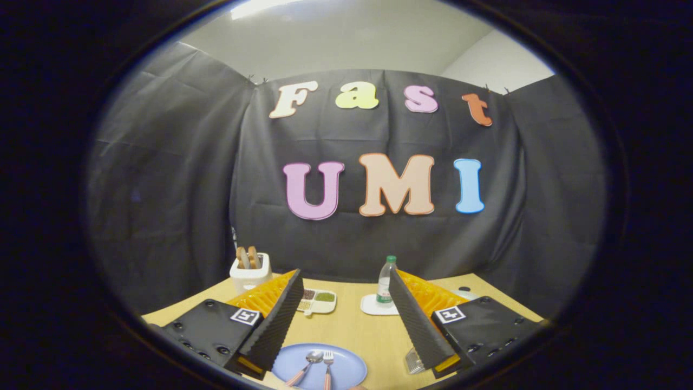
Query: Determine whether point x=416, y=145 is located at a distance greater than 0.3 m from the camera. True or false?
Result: True.
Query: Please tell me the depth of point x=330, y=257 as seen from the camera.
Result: 0.778 m.
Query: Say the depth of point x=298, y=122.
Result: 0.807 m.
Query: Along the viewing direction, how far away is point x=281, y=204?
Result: 0.806 m.
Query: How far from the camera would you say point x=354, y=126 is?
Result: 0.776 m.
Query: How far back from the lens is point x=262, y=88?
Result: 0.842 m.
